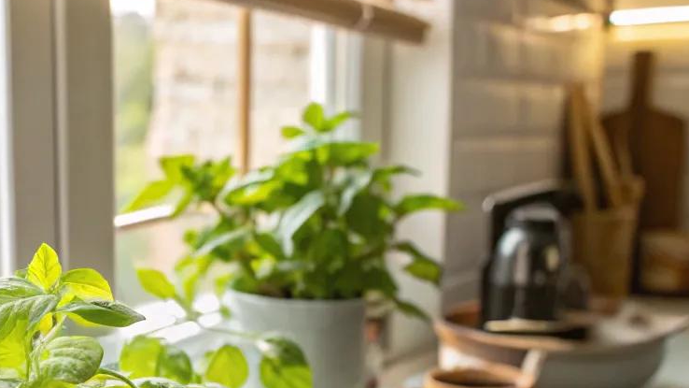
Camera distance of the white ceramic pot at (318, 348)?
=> ~1.14 m.
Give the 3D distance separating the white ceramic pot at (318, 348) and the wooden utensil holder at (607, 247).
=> ~0.80 m.
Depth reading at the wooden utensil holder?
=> ~1.85 m.
